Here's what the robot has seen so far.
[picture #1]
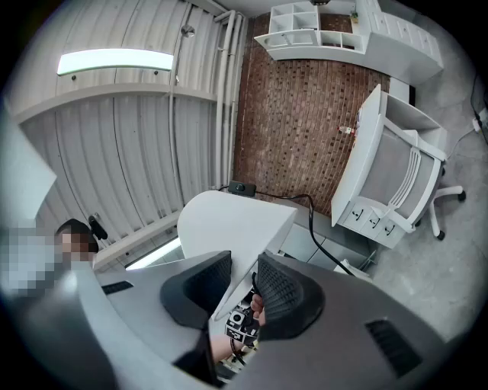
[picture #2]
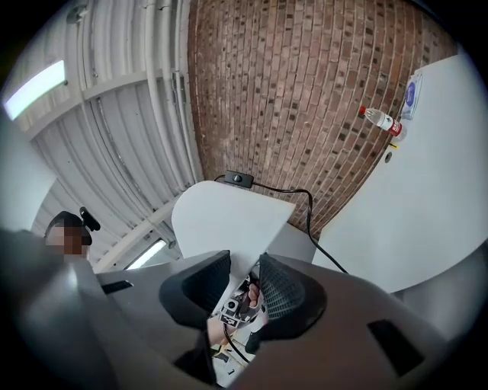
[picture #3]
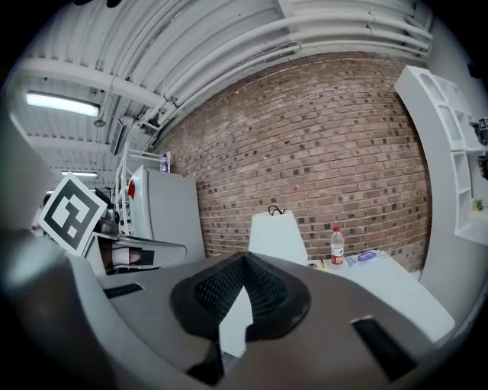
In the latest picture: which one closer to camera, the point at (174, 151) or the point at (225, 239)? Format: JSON {"estimate": "point at (225, 239)"}
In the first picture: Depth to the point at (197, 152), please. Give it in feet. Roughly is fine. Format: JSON {"estimate_ft": 6}
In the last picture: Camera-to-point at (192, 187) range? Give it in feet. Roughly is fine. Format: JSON {"estimate_ft": 4}
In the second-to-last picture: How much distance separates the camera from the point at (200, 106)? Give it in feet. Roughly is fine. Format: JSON {"estimate_ft": 3}
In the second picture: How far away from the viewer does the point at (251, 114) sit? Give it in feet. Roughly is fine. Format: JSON {"estimate_ft": 3}
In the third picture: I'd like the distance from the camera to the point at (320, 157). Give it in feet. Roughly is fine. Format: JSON {"estimate_ft": 2}
